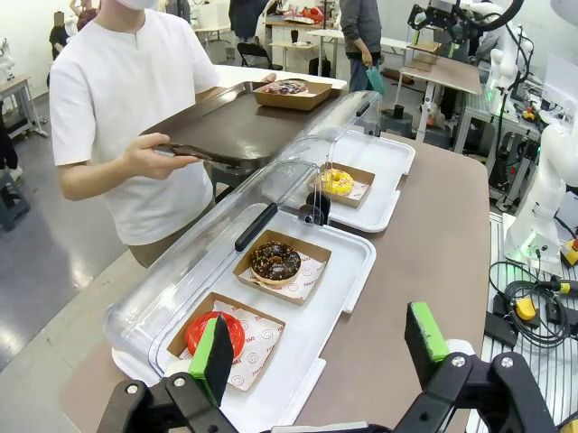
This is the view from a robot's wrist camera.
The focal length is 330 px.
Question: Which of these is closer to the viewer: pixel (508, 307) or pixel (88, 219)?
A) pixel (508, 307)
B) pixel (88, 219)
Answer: A

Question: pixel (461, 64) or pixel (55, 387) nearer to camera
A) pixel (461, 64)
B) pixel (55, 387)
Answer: B

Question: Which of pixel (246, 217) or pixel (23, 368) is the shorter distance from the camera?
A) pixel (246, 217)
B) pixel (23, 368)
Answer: A

